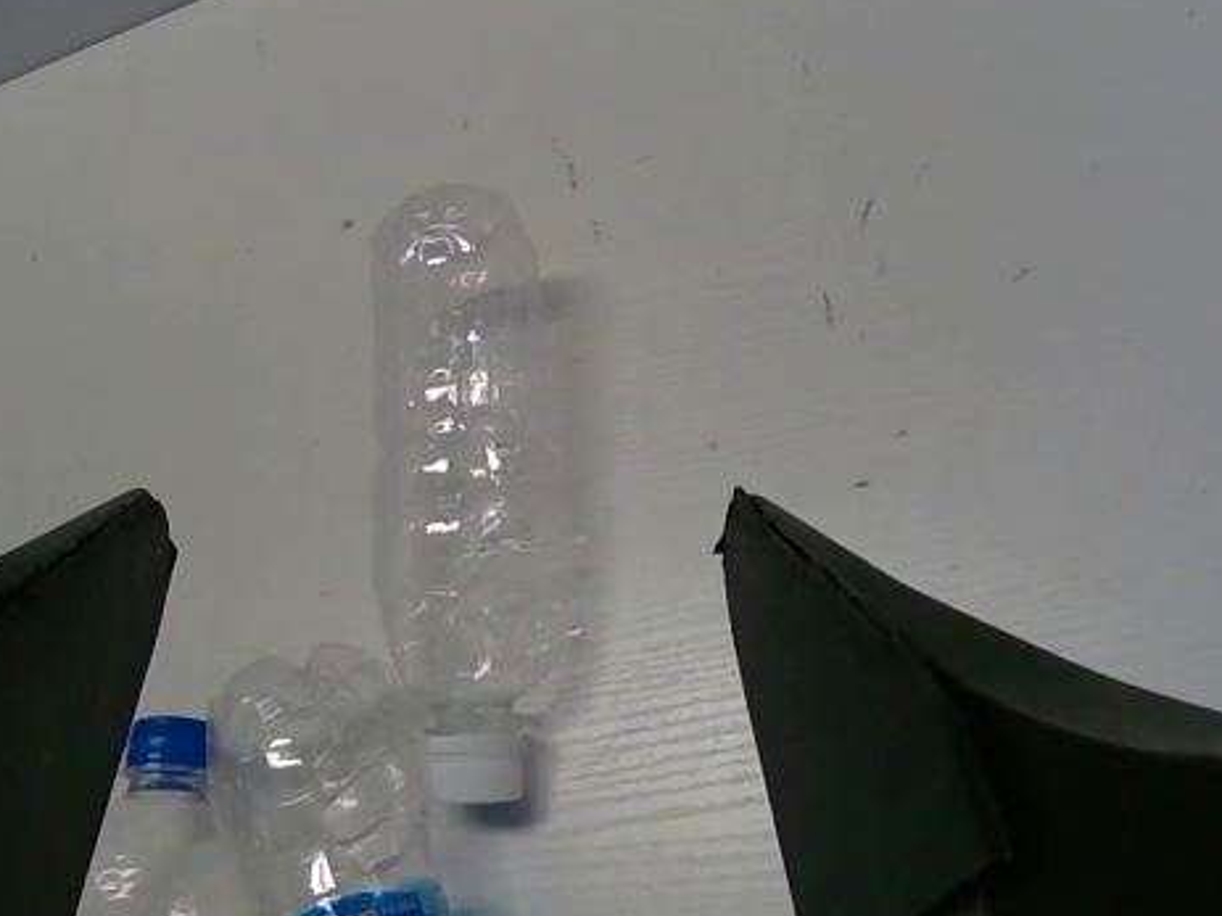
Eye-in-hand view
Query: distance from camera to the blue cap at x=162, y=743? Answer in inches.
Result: Around 14.0 in.
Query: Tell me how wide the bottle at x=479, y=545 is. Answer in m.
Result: It measures about 0.068 m.
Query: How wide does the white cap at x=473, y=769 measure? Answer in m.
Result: About 0.028 m.
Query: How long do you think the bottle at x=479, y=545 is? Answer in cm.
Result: I'd guess 20.9 cm.
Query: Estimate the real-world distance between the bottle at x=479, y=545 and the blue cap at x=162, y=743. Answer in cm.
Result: Roughly 12.9 cm in a straight line.
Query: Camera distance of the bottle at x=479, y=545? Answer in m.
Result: It's about 0.354 m away.
